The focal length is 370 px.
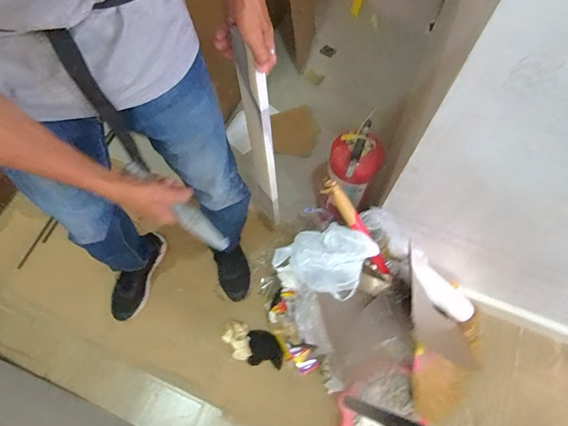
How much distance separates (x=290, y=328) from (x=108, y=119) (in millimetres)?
654

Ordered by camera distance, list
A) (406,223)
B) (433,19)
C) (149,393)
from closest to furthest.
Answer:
(406,223) → (149,393) → (433,19)

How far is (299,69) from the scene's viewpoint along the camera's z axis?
152.0cm

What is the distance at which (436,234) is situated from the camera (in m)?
0.882

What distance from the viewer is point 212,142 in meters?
0.664

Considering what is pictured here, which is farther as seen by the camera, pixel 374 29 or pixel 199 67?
pixel 374 29

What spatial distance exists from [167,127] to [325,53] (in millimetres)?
1224

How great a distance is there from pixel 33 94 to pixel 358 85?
142.3 centimetres

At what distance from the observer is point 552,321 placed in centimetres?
105.4

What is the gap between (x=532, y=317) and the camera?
1.088m

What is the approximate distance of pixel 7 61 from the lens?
411mm

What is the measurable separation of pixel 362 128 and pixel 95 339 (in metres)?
0.992

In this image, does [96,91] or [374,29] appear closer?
[96,91]

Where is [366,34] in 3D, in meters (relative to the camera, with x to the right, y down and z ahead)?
(0.373, -0.810, 1.689)

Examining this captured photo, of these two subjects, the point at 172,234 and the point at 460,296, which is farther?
the point at 172,234

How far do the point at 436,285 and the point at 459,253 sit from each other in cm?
15.5

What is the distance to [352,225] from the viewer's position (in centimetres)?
80.4

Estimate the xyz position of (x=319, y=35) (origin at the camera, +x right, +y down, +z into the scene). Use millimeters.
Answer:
(156, -791, 1661)

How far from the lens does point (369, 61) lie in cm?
167.2

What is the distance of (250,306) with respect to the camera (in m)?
1.127

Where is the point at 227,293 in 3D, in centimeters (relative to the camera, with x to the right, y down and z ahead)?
(-17.4, 24.7, 114.6)

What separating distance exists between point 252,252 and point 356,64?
102.5cm

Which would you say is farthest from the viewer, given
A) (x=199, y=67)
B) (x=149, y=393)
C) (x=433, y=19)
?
(x=433, y=19)
